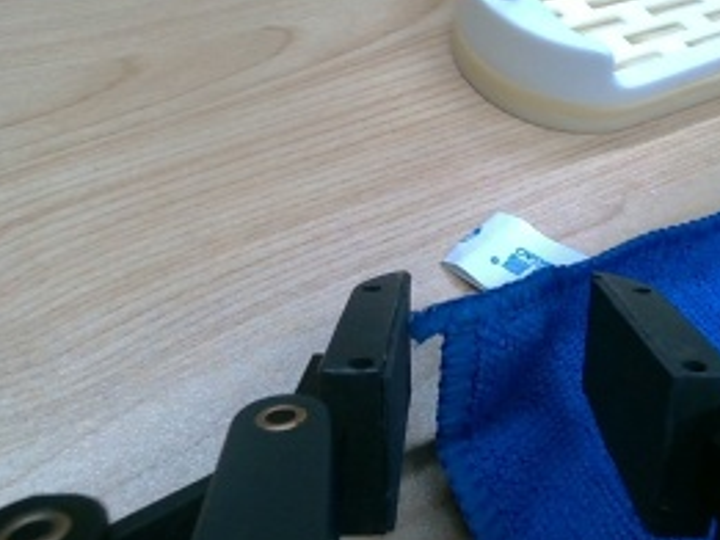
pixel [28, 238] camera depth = 0.136 m
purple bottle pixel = can't see any purple bottle
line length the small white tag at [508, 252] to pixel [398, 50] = 0.077 m
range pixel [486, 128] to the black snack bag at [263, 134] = not in this picture
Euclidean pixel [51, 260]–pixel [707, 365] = 0.124 m
